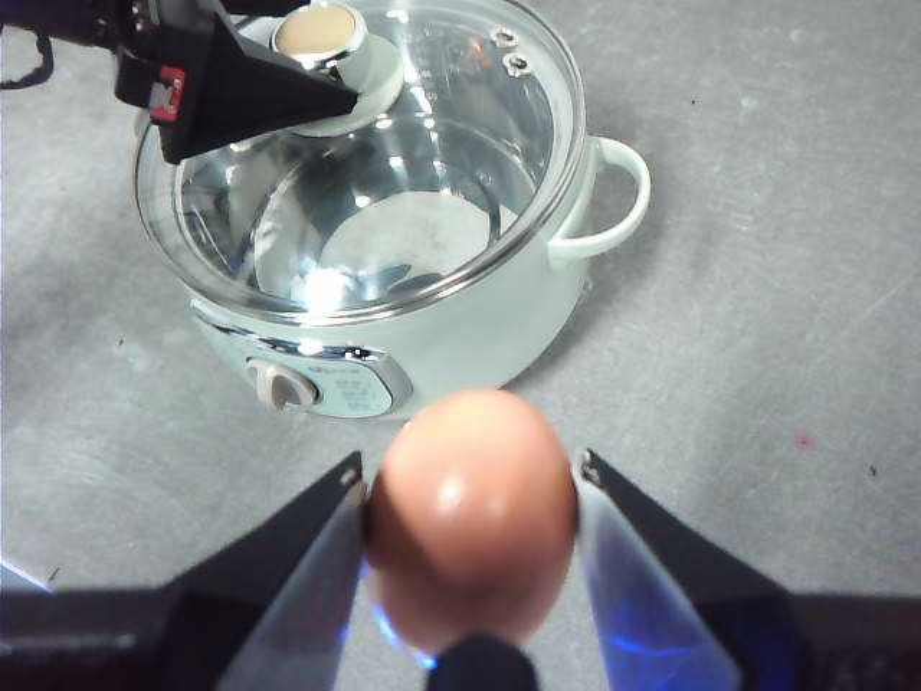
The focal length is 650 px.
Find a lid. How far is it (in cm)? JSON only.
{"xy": [363, 215], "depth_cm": 46.1}
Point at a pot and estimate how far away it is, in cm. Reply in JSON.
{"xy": [379, 259], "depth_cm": 43.5}
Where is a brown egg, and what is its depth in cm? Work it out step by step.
Location: (471, 504)
Edges: (369, 521), (574, 521)
Size in the image = 574 − 369 = 205 px
Real size ≈ 3.8 cm
Distance from the camera = focal length × real size / size in the image = 650 × 3.8 / 205 = 12.0 cm
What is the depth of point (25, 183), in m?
0.560
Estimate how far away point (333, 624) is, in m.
0.104
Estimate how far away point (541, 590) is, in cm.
11.4
